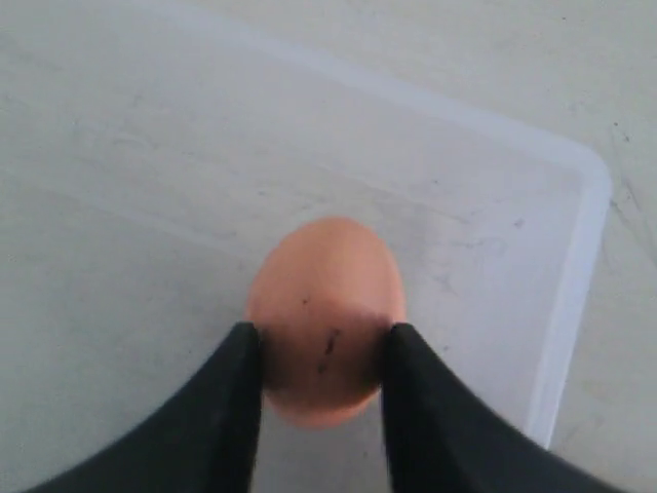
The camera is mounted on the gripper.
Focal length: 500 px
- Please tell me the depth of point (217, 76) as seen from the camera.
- 181 millimeters
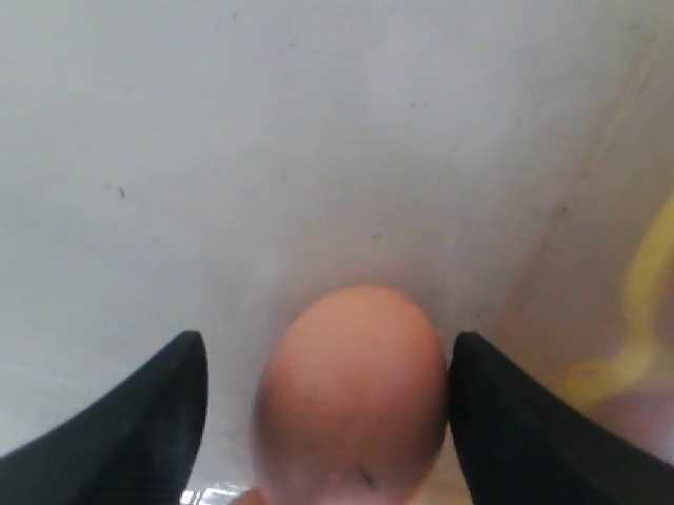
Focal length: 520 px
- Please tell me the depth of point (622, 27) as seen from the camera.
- 112 millimeters
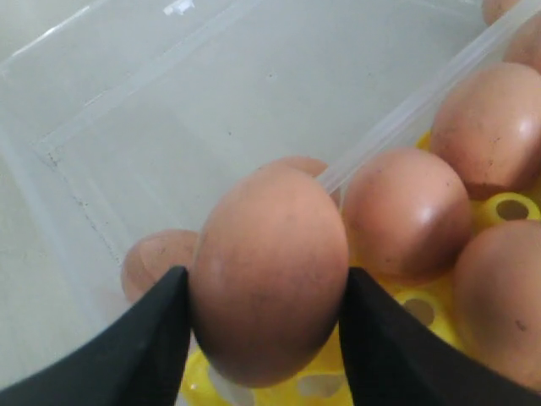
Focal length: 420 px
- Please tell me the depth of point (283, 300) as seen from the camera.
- 97 millimeters
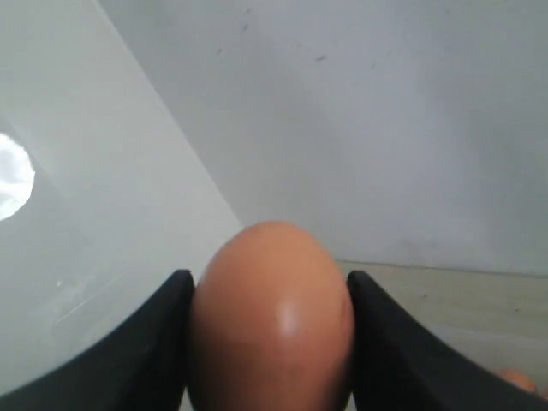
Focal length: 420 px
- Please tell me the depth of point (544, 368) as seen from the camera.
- 315 millimeters
